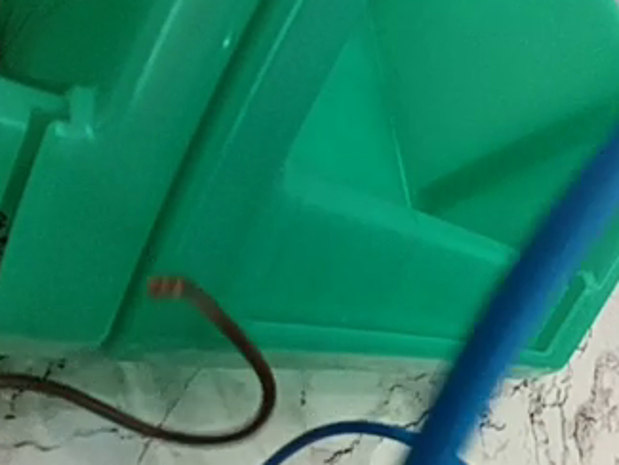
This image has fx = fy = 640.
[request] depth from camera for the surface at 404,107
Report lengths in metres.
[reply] Its depth is about 0.192 metres.
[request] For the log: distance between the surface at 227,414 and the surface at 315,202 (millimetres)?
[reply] Around 54 millimetres.
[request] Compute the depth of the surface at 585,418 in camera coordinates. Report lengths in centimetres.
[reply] I'd say 22.0 centimetres.
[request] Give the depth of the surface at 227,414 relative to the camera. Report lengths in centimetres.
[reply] The surface at 227,414 sits about 11.6 centimetres away.
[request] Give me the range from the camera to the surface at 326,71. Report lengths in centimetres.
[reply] Its depth is about 6.8 centimetres.
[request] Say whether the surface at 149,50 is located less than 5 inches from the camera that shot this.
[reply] yes
